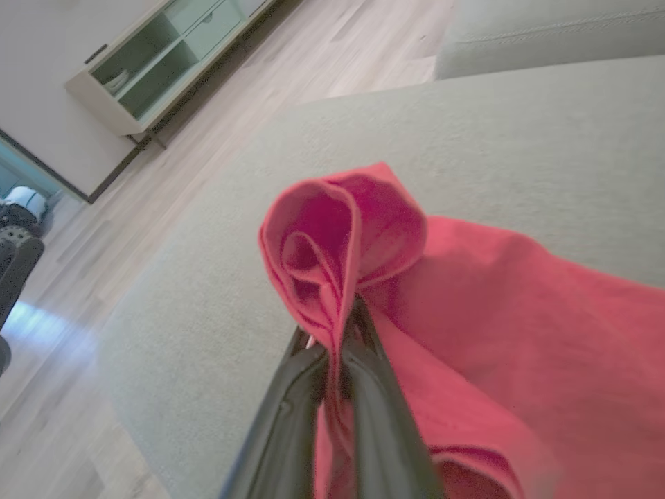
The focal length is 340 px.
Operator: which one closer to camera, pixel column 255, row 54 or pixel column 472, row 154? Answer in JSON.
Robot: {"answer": "pixel column 472, row 154"}
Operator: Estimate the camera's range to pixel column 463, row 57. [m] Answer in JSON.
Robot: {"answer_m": 0.52}
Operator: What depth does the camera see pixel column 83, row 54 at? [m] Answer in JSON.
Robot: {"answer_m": 2.12}
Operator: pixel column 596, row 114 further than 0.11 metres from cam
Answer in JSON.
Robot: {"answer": true}
